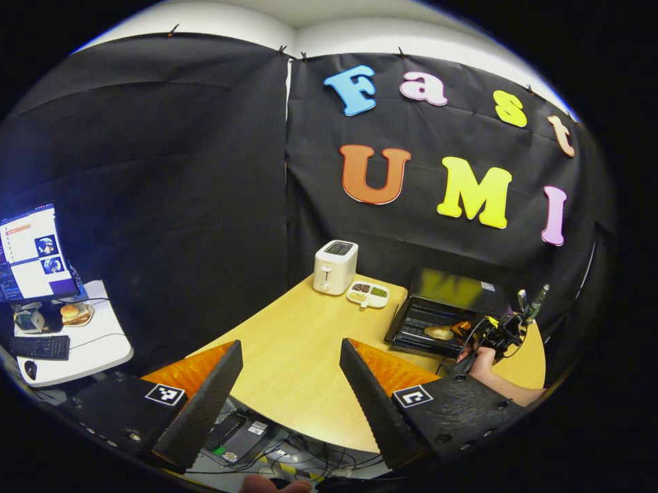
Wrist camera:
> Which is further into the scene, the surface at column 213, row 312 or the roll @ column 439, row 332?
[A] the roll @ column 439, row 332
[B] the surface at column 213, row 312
B
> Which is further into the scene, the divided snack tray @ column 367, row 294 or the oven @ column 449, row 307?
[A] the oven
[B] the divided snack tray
B
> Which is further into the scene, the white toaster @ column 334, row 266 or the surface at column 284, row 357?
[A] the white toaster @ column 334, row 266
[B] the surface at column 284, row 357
A
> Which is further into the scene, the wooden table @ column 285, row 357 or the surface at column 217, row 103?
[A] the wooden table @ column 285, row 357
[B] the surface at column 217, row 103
B
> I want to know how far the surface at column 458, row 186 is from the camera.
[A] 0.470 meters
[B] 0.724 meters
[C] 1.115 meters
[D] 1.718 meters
B
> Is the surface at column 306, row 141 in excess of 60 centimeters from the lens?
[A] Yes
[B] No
A
